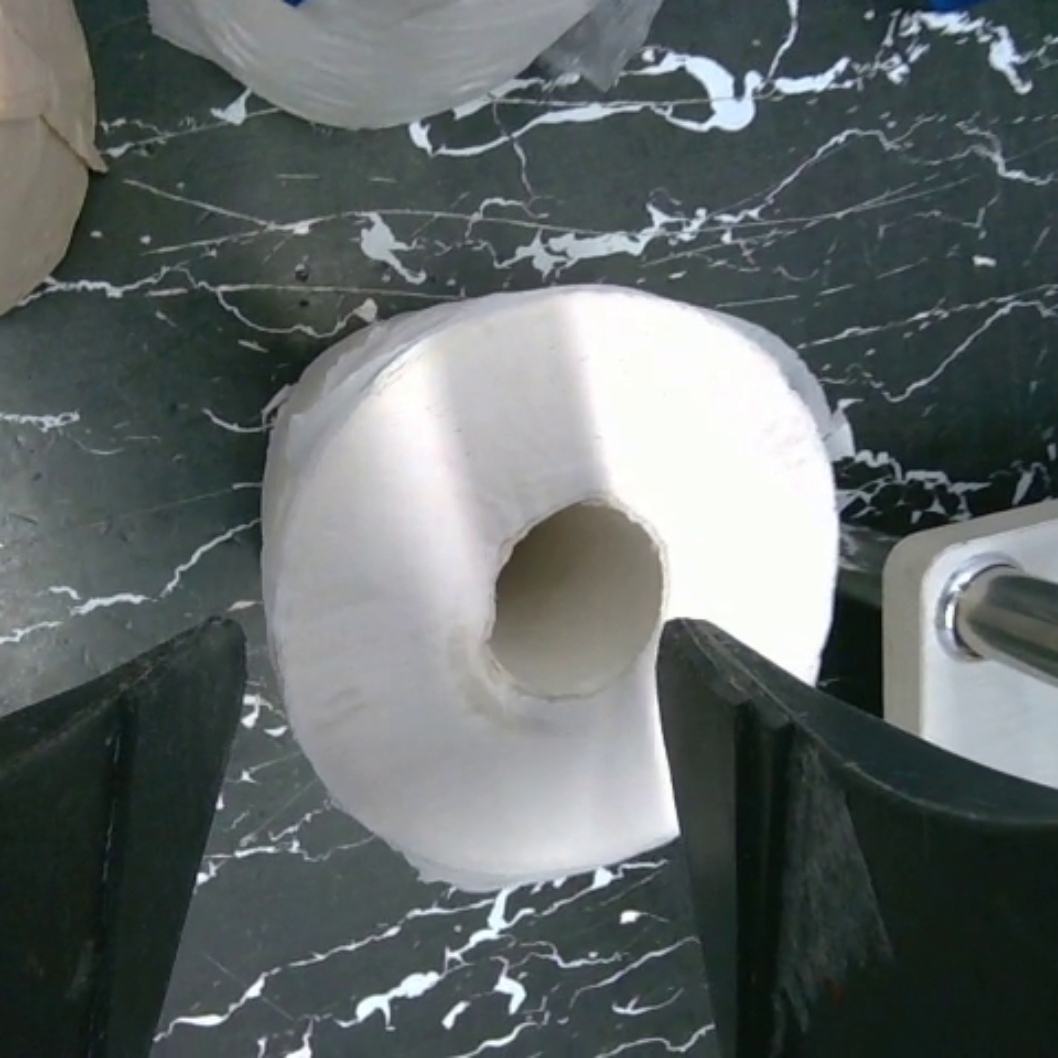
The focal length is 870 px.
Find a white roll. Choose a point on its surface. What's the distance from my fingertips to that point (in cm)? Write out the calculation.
Where the fingertips would meet: at (450, 635), depth ~ 14.9 cm
White roll: at (519, 479), depth ~ 14.7 cm
Forward = object depth - fingertip depth = 14.7 - 14.9 = -0.2 cm
Right of the fingertips ~ 1.2 cm
Down from the fingertips ~ -2.7 cm
Distance = sqrt(forward**2 + right**2 + down**2) = sqrt((-0.2)**2 + 1.2**2 + (-2.7)**2) = 3.0 cm
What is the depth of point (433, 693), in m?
0.152
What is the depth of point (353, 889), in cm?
27.0
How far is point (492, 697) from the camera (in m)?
0.156
